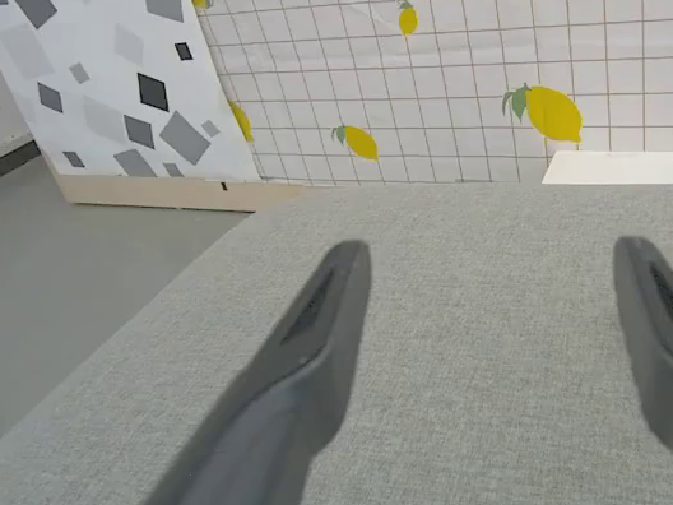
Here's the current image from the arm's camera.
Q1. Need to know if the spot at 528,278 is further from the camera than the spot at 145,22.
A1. No.

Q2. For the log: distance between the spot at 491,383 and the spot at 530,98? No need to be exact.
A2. Approx. 737 mm.

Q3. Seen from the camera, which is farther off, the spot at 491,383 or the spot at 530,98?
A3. The spot at 530,98.

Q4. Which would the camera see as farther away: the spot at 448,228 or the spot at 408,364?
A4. The spot at 448,228.

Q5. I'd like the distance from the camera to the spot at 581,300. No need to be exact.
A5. Approx. 295 mm.

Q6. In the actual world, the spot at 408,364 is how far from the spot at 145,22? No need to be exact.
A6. Approx. 1043 mm.

